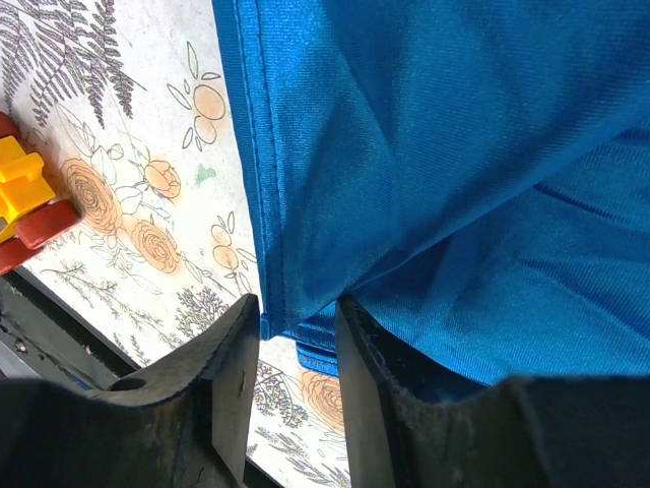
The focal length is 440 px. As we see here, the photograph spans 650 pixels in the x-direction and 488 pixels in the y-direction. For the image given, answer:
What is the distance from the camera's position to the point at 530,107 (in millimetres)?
93

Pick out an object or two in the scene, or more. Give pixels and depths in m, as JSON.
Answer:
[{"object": "napkin", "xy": [494, 153], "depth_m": 0.101}]

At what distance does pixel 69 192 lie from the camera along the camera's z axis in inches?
8.11

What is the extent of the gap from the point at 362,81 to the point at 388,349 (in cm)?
6.5

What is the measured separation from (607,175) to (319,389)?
135 millimetres

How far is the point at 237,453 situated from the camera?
0.098m

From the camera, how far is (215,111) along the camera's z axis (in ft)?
0.454

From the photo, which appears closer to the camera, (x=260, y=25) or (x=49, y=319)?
(x=260, y=25)

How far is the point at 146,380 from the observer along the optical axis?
0.074 m

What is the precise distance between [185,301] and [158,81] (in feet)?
0.335

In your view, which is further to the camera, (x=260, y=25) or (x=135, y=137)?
(x=135, y=137)

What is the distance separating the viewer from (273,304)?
154 mm

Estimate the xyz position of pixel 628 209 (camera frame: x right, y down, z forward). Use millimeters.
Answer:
(64, -7, 96)

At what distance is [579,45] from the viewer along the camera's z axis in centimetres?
8.5

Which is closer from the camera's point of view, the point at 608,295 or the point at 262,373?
the point at 608,295

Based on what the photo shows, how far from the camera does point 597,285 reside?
0.106m

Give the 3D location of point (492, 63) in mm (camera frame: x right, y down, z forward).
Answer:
(34, -37, 93)

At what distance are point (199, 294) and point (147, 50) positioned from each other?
0.102 metres
